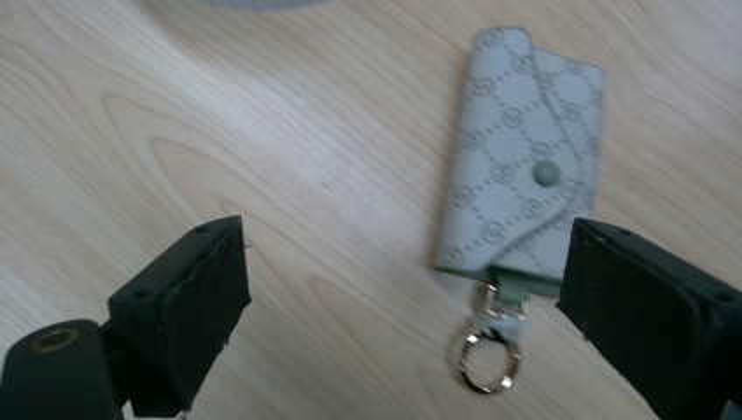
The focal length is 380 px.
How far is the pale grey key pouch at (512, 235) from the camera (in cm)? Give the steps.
Physical span: about 14.8 cm
Opposite edges: (484, 393), (545, 52)
Apparent span = sqrt((545 - 484)^2 + (393 - 52)^2) = 346 px
Distance = focal length * physical span / apparent span = 380 * 14.8 / 346 = 16.3 cm
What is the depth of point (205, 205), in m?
0.16
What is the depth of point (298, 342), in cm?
15.2
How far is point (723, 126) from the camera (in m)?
0.19
